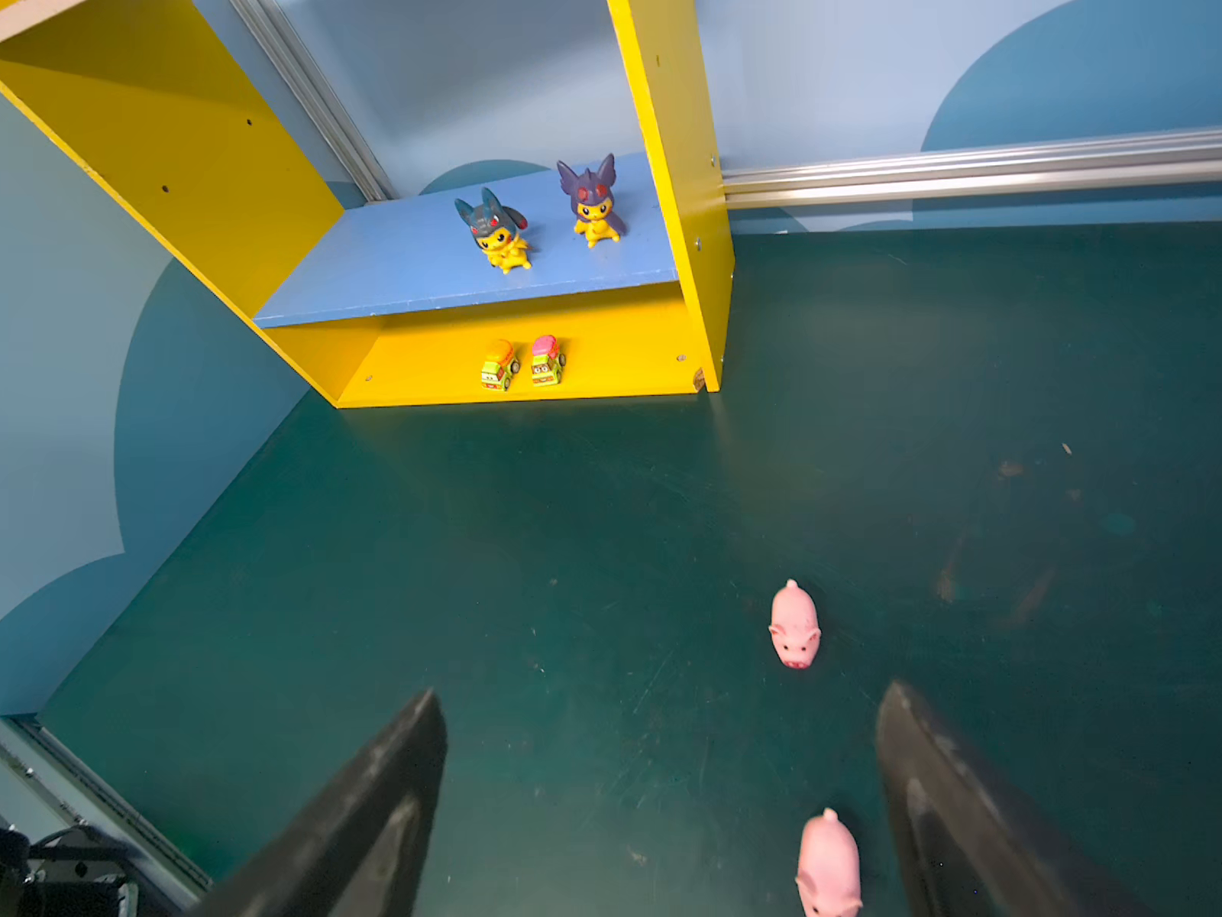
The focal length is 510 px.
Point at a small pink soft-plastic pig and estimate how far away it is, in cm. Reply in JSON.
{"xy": [829, 886], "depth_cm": 27.3}
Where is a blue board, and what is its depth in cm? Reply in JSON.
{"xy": [396, 259], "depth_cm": 56.7}
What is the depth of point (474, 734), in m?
0.390
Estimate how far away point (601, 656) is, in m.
0.398
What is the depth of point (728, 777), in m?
0.331
